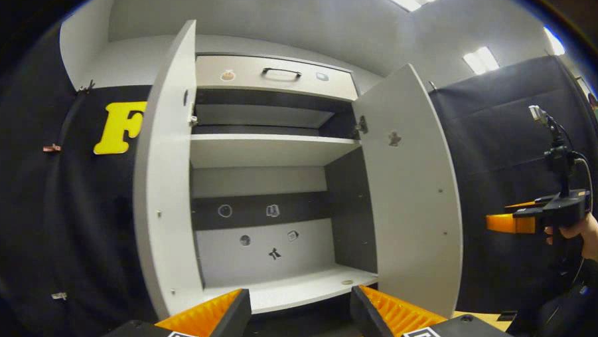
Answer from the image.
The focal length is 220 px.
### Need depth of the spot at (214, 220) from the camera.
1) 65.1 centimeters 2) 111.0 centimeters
1) 65.1 centimeters

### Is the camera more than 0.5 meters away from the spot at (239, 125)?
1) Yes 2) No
1) Yes

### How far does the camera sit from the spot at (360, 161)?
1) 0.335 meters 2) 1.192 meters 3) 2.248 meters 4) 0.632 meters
4) 0.632 meters

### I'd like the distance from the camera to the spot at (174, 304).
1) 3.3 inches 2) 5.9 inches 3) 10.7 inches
2) 5.9 inches

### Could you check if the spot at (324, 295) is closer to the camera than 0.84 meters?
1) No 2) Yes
2) Yes

